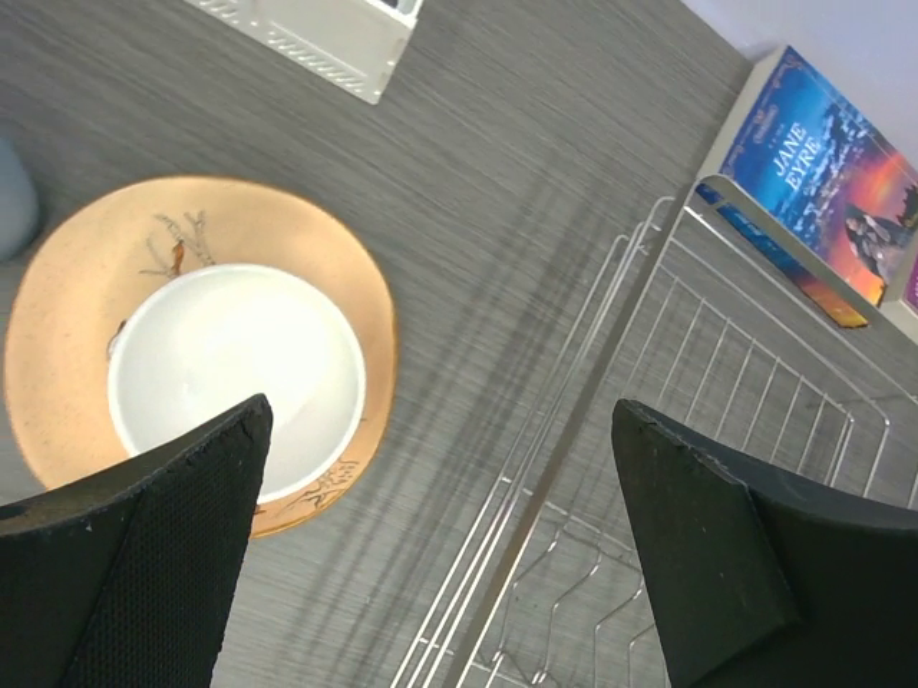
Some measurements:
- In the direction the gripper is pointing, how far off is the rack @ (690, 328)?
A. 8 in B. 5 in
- A
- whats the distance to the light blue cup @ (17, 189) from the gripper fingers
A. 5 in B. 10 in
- B
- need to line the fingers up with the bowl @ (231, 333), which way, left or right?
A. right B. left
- B
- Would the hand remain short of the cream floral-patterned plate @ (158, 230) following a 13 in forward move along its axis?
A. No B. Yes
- A
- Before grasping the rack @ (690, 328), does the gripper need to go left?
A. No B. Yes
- A
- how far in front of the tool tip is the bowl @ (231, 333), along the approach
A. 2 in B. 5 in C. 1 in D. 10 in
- B
